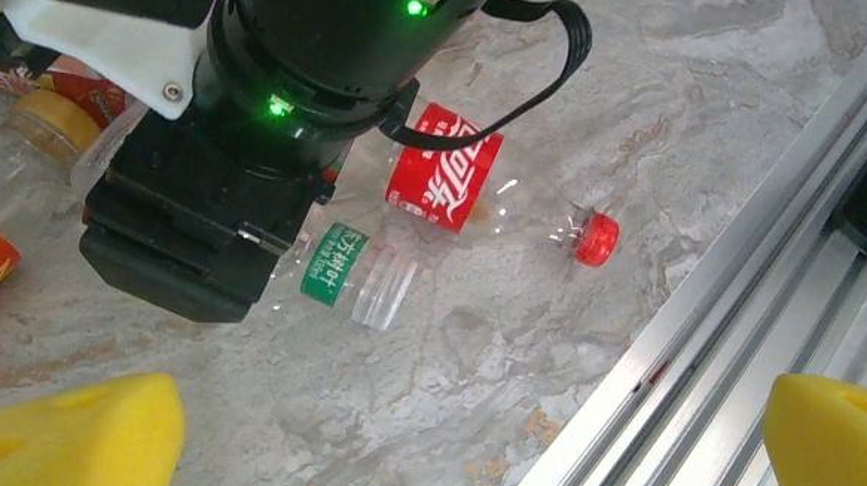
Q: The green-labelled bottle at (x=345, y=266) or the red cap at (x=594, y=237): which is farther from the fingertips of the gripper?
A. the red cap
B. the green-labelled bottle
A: A. the red cap
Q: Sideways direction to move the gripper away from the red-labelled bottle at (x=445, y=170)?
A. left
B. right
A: B. right
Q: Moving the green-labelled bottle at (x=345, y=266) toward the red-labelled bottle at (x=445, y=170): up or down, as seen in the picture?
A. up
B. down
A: A. up
